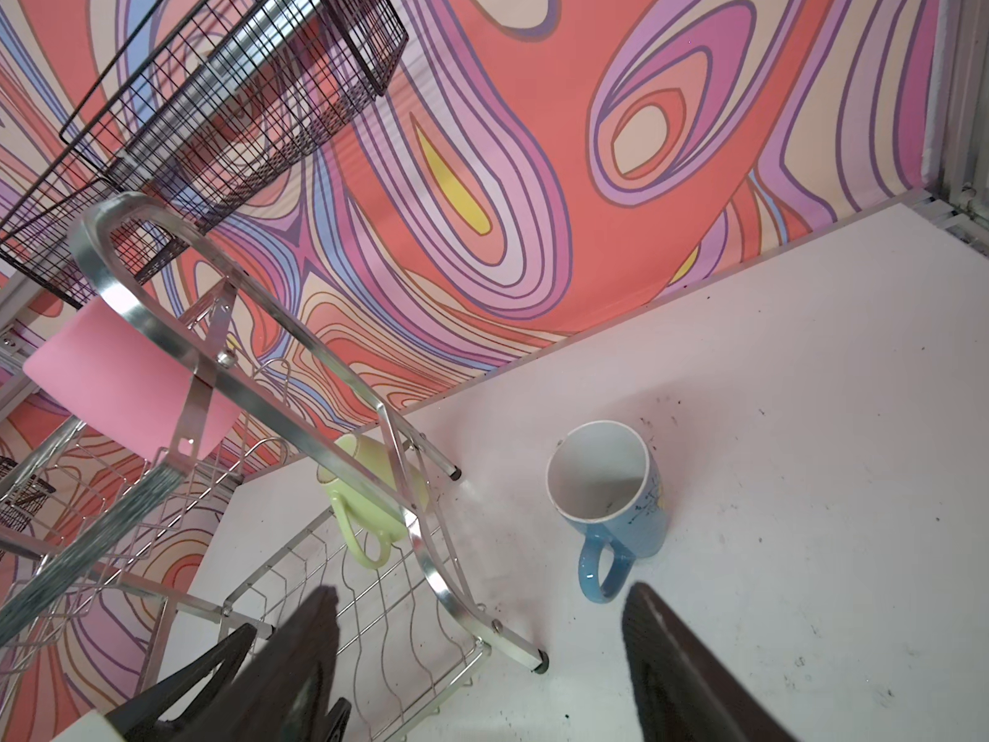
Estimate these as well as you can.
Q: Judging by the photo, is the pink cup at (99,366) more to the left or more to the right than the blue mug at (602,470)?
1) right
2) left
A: 2
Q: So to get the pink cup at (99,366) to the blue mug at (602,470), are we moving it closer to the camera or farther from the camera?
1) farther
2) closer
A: 1
